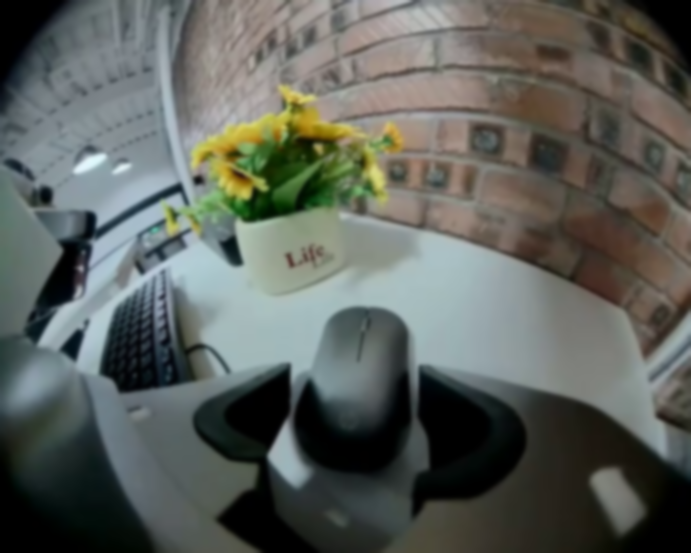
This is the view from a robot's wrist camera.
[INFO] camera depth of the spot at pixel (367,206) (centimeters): 33.5
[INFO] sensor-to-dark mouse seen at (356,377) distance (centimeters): 9.8
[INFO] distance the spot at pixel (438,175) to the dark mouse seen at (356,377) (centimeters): 27.5
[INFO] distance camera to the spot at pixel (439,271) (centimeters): 18.9
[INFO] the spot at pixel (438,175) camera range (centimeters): 21.9
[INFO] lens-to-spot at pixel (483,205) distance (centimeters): 19.7
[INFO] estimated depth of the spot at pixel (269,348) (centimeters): 13.4
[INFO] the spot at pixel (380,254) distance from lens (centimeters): 22.6
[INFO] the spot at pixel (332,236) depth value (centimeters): 18.1
